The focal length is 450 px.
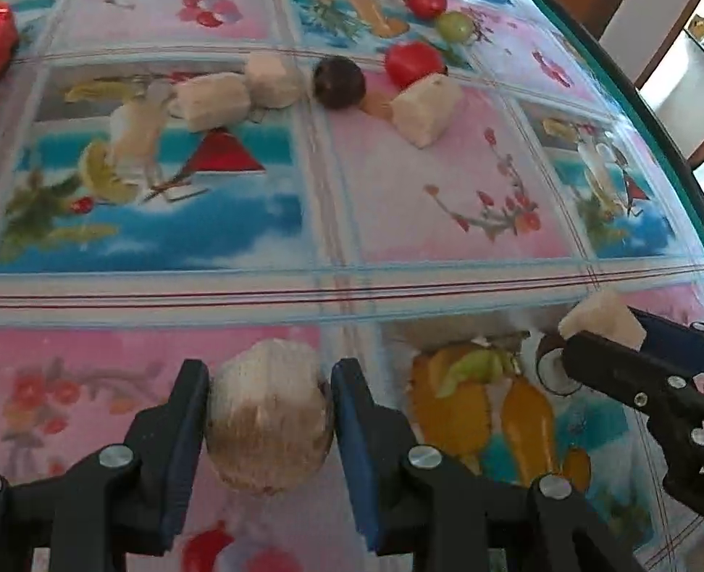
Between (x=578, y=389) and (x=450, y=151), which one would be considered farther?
(x=450, y=151)

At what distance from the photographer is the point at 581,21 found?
47.89 inches

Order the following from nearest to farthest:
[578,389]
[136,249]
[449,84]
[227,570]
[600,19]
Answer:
[227,570] → [136,249] → [578,389] → [449,84] → [600,19]

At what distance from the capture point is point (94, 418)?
4.55 inches

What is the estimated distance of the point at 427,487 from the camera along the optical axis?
76mm

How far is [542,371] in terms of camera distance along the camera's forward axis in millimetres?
177

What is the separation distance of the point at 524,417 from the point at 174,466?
136mm

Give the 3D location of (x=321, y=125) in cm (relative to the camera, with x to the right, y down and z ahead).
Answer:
(-1.3, -7.6, 20.3)

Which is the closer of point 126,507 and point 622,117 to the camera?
point 126,507

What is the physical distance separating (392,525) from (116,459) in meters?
0.05

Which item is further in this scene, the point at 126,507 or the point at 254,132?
the point at 254,132

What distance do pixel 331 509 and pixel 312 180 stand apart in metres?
0.13

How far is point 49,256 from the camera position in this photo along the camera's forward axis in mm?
133

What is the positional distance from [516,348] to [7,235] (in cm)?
20.8

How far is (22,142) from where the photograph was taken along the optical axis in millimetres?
149

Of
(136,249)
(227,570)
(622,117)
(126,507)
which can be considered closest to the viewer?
(126,507)

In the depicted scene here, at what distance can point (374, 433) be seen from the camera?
0.09m

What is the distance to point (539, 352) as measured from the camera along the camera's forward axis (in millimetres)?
180

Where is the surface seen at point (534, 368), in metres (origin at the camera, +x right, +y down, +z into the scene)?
(0.078, 0.035, 0.176)

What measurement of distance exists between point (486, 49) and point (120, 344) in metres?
0.32

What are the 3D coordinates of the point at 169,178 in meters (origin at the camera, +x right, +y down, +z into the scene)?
(-0.072, -0.043, 0.163)

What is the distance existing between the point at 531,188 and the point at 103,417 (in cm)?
23.1

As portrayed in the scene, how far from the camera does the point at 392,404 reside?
150 millimetres
